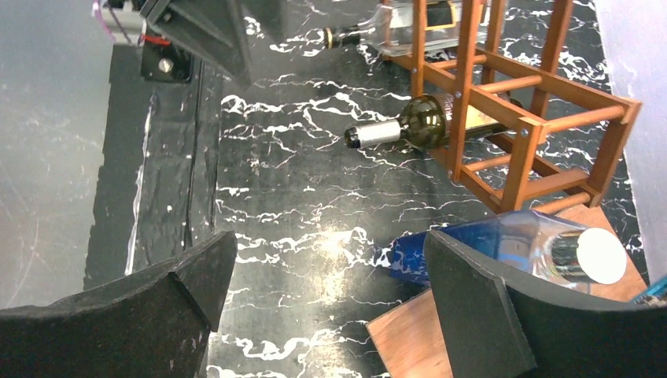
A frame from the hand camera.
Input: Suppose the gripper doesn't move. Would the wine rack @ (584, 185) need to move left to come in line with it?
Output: Yes.
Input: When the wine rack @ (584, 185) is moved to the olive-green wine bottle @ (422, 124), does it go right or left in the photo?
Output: Left.
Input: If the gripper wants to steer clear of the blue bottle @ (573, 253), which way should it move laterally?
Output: Left.
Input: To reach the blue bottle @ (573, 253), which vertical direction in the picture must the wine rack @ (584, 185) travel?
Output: Down.
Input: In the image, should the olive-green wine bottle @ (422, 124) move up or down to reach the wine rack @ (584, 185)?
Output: Down.
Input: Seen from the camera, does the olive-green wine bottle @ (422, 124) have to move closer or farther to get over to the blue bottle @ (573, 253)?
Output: Closer.
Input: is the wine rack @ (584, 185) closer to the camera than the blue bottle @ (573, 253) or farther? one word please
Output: Farther.
